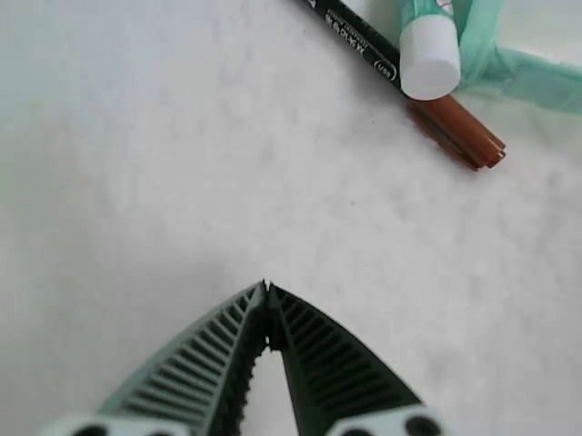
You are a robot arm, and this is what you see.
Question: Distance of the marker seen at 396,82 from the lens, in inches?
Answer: 6.7 inches

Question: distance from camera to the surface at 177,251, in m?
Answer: 0.163 meters

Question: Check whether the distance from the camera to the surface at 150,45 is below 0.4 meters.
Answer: yes

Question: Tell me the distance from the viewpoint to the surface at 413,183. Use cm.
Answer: 16.2 centimeters

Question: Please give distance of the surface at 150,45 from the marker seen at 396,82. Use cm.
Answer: 11.1 centimeters

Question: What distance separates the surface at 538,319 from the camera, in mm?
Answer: 150 millimeters

